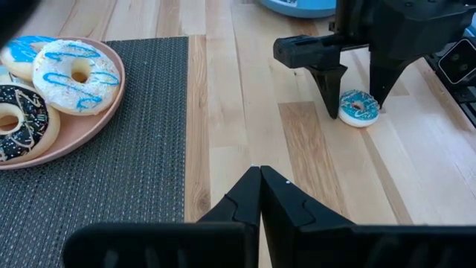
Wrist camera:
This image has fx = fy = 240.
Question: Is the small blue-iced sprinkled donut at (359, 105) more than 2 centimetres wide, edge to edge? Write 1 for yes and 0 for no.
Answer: 1

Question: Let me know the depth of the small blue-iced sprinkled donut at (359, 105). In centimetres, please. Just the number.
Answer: 28.2

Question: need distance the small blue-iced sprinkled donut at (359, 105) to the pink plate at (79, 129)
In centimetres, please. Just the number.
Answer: 32.5

